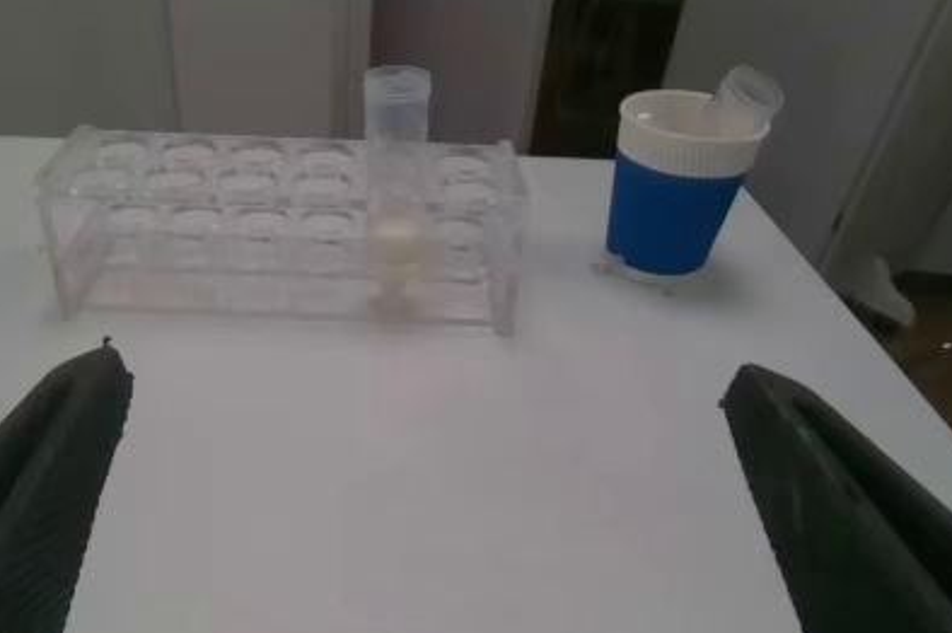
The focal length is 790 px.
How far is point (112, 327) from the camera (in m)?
0.408
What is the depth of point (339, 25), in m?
1.015
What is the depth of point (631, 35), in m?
2.685
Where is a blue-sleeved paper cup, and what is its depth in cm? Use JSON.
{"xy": [682, 165], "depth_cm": 40.4}
